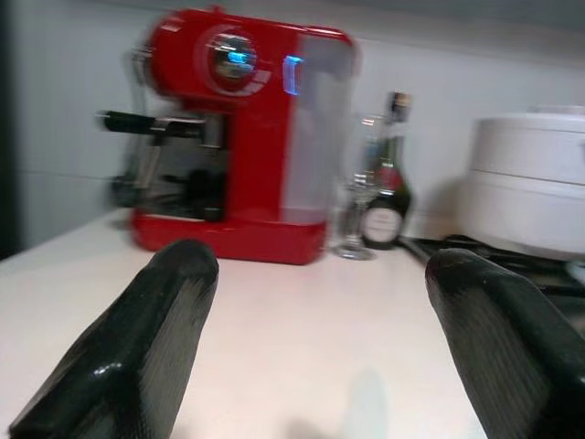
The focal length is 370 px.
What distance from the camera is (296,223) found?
0.450 m

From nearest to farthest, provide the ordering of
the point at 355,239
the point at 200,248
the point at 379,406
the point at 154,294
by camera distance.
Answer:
the point at 154,294 → the point at 200,248 → the point at 379,406 → the point at 355,239

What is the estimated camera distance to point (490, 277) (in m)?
0.075

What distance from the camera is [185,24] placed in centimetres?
39.2

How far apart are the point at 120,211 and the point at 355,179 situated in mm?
372

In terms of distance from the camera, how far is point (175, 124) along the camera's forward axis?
0.451 m

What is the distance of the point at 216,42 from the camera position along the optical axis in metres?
0.393

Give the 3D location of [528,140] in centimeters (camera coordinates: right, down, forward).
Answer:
(28.3, -9.5, 44.8)

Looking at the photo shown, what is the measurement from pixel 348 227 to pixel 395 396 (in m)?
0.354

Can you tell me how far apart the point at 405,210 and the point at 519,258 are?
16.7 centimetres

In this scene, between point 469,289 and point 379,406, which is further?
point 379,406

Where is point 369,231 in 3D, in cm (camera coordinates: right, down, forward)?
(11.4, 2.0, 56.8)

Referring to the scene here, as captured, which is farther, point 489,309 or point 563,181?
point 563,181

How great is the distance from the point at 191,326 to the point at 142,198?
418mm

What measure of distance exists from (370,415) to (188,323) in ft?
0.558

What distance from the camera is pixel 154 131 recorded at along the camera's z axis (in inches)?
17.24

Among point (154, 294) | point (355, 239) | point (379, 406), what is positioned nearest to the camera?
point (154, 294)

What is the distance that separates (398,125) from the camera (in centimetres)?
56.4

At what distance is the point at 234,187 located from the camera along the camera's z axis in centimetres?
43.8

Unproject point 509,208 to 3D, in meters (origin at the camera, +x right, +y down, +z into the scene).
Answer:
(0.268, -0.013, 0.464)

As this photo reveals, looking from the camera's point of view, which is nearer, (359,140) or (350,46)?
(350,46)

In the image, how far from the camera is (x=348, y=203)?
1.858 ft

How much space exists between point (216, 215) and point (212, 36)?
19.8cm
